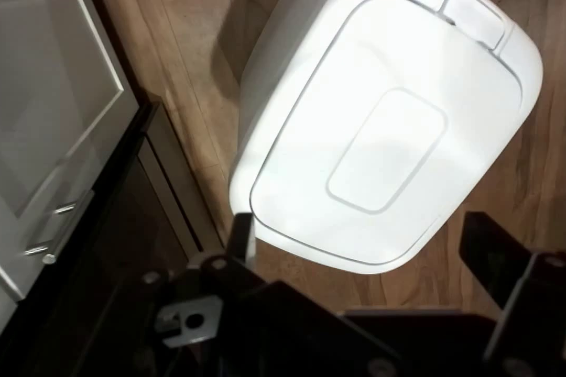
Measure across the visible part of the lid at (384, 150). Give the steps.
Real size: about 32.3 cm
Edges: (324, 251), (458, 29)
Apparent size = sqrt((458 - 324)^2 + (251 - 29)^2) = 259 px
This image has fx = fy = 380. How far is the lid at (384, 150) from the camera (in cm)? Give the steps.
Distance from the camera = focal length * real size / apparent size = 380 * 32.3 / 259 = 47.4 cm
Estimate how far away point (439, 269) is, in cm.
145.2
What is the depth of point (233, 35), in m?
0.950
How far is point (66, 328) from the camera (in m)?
0.375
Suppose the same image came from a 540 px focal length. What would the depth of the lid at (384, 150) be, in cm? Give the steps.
Distance from the camera = focal length * real size / apparent size = 540 * 32.3 / 259 = 67.3 cm
